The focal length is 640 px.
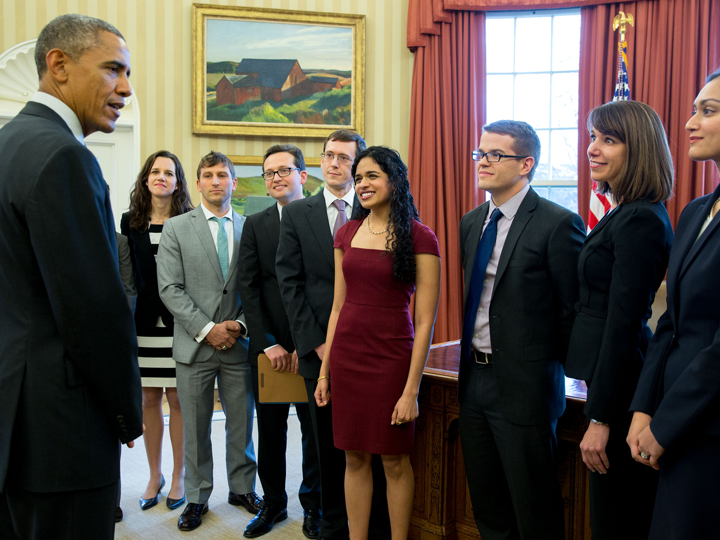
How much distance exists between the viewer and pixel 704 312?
154 cm

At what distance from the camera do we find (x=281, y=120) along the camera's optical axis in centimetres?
581

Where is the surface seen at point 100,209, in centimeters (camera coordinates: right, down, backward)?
(-56, -13, -137)

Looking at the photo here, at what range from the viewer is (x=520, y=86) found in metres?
5.99

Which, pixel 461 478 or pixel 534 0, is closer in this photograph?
pixel 461 478

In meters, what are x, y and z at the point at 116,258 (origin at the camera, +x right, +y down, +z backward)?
(-0.55, -0.03, -1.44)

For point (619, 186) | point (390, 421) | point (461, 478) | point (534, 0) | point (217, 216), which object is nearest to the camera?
point (619, 186)

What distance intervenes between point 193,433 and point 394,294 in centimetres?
147

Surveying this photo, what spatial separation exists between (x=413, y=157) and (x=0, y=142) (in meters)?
4.77

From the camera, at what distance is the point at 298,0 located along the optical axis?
582 cm

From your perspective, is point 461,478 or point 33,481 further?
point 461,478

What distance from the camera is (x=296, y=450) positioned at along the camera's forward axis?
14.5 feet

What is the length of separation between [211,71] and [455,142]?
7.50 ft

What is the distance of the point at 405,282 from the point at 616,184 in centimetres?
80

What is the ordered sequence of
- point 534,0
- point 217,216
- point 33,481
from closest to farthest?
point 33,481 < point 217,216 < point 534,0

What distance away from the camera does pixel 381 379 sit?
92.4 inches

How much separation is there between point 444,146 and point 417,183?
415 mm

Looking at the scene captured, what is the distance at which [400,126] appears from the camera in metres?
6.02

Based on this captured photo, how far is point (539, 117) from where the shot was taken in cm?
597

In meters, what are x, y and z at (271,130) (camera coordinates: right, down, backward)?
(-0.80, -1.26, -5.78)

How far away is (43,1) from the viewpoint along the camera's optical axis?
17.5ft

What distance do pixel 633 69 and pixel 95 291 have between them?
5170 millimetres

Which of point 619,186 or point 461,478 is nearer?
point 619,186
